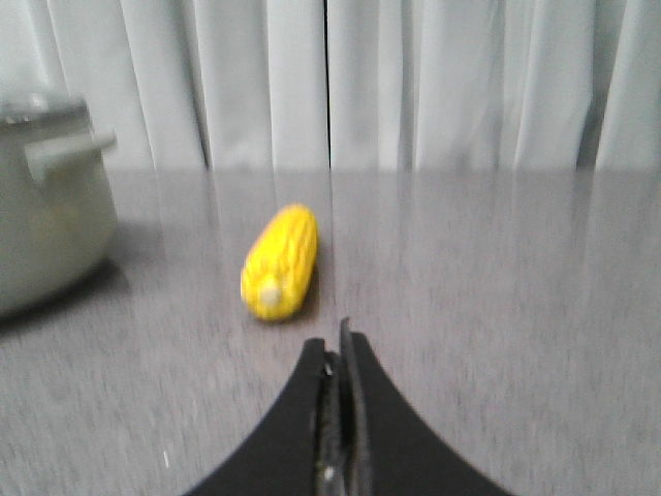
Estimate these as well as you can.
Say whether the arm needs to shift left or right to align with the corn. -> left
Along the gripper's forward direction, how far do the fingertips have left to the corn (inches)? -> 8.8 inches
